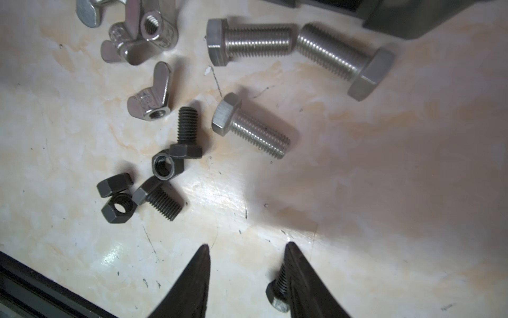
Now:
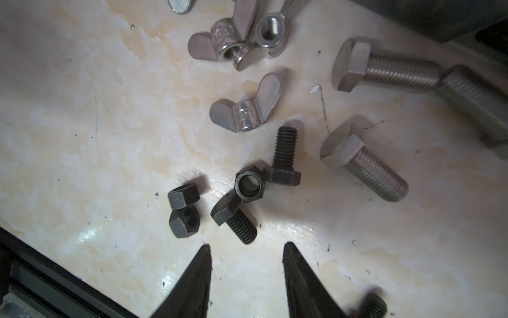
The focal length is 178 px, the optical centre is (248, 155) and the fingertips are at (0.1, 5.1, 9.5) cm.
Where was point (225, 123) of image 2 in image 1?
[138, 114]
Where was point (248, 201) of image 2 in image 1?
[167, 181]
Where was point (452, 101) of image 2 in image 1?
[311, 57]
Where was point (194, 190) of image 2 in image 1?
[121, 178]
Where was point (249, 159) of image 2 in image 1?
[166, 143]
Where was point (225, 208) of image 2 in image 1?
[140, 188]
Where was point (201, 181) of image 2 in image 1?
[132, 171]
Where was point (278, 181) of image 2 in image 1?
[175, 154]
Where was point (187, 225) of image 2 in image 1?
[117, 211]
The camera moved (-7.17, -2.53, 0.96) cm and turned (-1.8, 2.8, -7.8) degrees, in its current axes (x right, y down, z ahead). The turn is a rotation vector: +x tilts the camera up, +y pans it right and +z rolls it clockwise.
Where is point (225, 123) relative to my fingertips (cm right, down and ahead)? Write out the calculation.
In image 1: (138, 114)
Lens distortion: small
With the camera's turn undone = (138, 114) rotated by (1.8, -2.8, 7.8) degrees = (132, 91)
Parallax in x = 132 − 225 = -93 px
Pixels from centre = 132 − 248 = -116 px
Depth = (focal length × move right − pixels from centre × move ahead) / parallax = (178 × (-7.17) − (-116) × 0.96) / (-93) = (-1276.26 − (-111.36)) / (-93) = -1164.9 / (-93) = 12.5 cm
Right of the camera ≈ -1.7 cm
Down from the camera ≈ -2.1 cm
From the fingertips = (right, down, depth) − fingertips = (-1.7, -2.1, 12.5) − (0.1, 5.1, 9.5) = (-1.8, -7.2, 3.0) cm
Would closing now pinch that exact spot? no
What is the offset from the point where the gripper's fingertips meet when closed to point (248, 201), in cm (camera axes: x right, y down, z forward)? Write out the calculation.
In image 1: (167, 181)
Lens distortion: small
With the camera's turn undone = (167, 181) rotated by (1.8, -2.8, 7.8) degrees = (154, 164)
Parallax in x = 154 − 248 = -94 px
Pixels from centre = 154 − 248 = -94 px
Depth = (focal length × move right − pixels from centre × move ahead) / parallax = (178 × (-7.17) − (-94) × 0.96) / (-94) = (-1276.26 − (-90.24)) / (-94) = -1186.02 / (-94) = 12.6 cm
Right of the camera ≈ 0.0 cm
Down from the camera ≈ 3.1 cm
From the fingertips = (right, down, depth) − fingertips = (0.0, 3.1, 12.6) − (0.1, 5.1, 9.5) = (-0.1, -2.0, 3.1) cm
Would closing now pinch that exact spot? no
